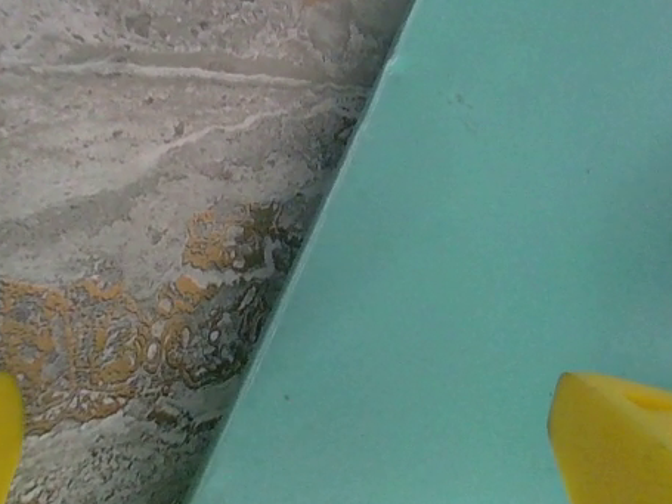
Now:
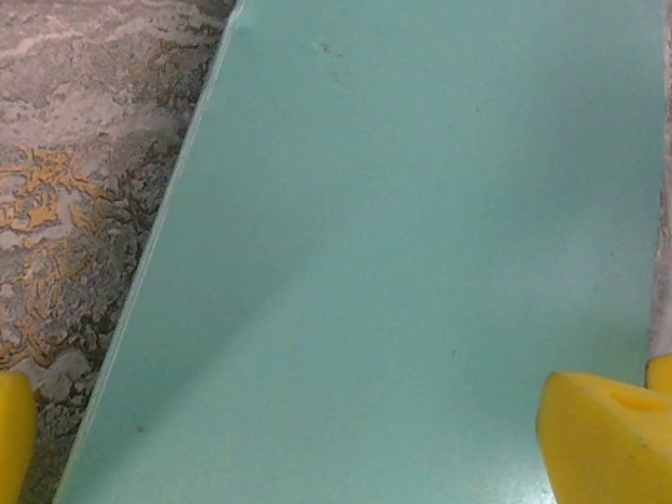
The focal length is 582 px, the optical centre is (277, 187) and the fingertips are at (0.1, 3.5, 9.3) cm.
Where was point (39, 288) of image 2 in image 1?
[248, 318]
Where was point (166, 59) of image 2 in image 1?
[347, 134]
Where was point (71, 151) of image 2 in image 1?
[276, 207]
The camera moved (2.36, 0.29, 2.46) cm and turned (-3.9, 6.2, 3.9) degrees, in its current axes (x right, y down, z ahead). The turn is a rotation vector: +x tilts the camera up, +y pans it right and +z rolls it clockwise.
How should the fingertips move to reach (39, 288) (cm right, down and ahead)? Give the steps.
Match in image 1: (248, 318)
Lens distortion: small
Corrected for the turn = (248, 318) rotated by (3.9, -6.2, -3.9) degrees = (193, 282)
Disparity in x = 193 − 39 = 154 px
Pixels from centre = 193 − 277 = -84 px
Depth = (focal length × move right − pixels from centre × move ahead) / disparity = (582 × 2.36 − (-84) × 2.46) / 154 = (1373.52 − (-206.64)) / 154 = 1580.16 / 154 = 10.3 cm
Right of the camera = (x − centre x) × depth / focal length = (39 − 277) × 10.3 / 582 = -4.2 cm
Down from the camera = (y − centre y) × depth / focal length = (288 − 187) × 10.3 / 582 = 1.8 cm
From the fingertips = (right, down, depth) − fingertips = (-4.2, 1.8, 10.3) − (0.1, 3.5, 9.3) = (-4.3, -1.7, 1.0) cm
Between the fingers? no
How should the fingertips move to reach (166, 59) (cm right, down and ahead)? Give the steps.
Match in image 1: (347, 134)
Lens distortion: small
Corrected for the turn = (347, 134) rotated by (3.9, -6.2, -3.9) degrees = (279, 92)
Disparity in x = 279 − 166 = 113 px
Pixels from centre = 279 − 277 = 2 px
Depth = (focal length × move right − pixels from centre × move ahead) / disparity = (582 × 2.36 − 2 × 2.46) / 113 = (1373.52 − 4.92) / 113 = 1368.6 / 113 = 12.1 cm
Right of the camera = (x − centre x) × depth / focal length = (166 − 277) × 12.1 / 582 = -2.3 cm
Down from the camera = (y − centre y) × depth / focal length = (59 − 187) × 12.1 / 582 = -2.7 cm
From the fingertips = (right, down, depth) − fingertips = (-2.3, -2.7, 12.1) − (0.1, 3.5, 9.3) = (-2.4, -6.2, 2.8) cm
Between the fingers? no
